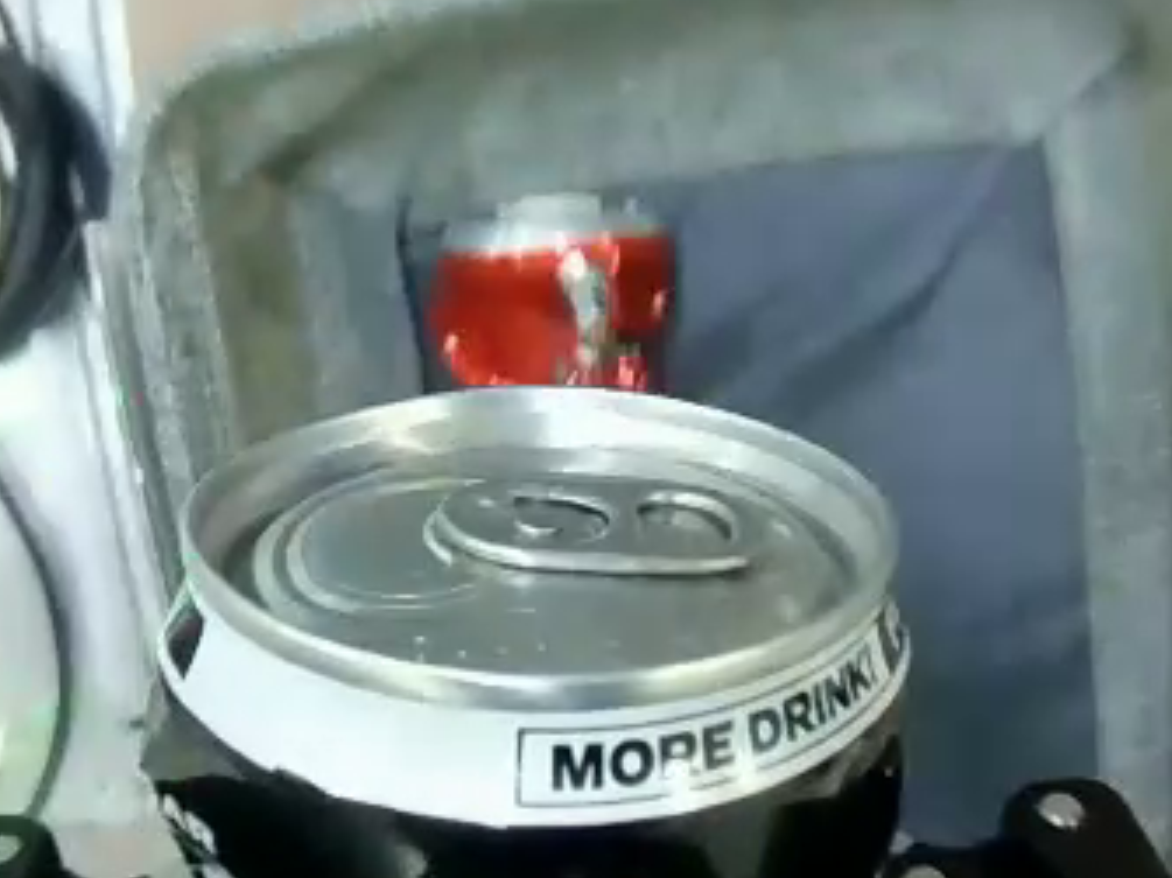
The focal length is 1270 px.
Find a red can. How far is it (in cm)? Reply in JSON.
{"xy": [551, 299], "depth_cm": 26.0}
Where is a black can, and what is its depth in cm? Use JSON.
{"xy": [544, 662], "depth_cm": 10.0}
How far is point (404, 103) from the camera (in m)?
0.29
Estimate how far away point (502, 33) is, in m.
0.27
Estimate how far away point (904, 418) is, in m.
0.29
